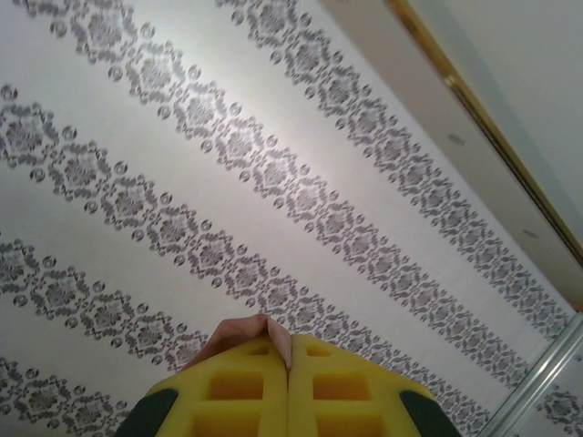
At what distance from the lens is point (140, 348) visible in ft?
1.539

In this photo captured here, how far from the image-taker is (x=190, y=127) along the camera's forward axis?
415mm

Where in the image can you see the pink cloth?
[247, 332]

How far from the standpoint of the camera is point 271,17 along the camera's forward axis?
41.3 cm

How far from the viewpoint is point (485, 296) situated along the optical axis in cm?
67.0

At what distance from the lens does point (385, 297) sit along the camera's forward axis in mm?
589

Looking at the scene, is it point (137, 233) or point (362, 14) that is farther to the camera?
point (362, 14)

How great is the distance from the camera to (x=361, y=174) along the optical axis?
1.675 feet

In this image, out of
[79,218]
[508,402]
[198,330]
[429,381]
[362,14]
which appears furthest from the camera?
[362,14]

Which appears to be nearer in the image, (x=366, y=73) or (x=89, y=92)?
(x=89, y=92)

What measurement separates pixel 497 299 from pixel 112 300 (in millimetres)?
671

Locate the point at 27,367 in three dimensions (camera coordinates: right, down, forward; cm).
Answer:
(-31.0, 17.6, 42.6)

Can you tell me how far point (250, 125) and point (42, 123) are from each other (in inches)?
8.70

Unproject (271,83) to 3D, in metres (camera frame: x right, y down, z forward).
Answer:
(-0.018, -0.167, 0.433)

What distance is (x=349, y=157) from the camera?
0.497 meters

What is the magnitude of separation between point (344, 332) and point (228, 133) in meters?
0.363

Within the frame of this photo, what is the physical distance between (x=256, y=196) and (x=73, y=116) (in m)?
0.221

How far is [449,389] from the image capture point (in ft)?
2.333
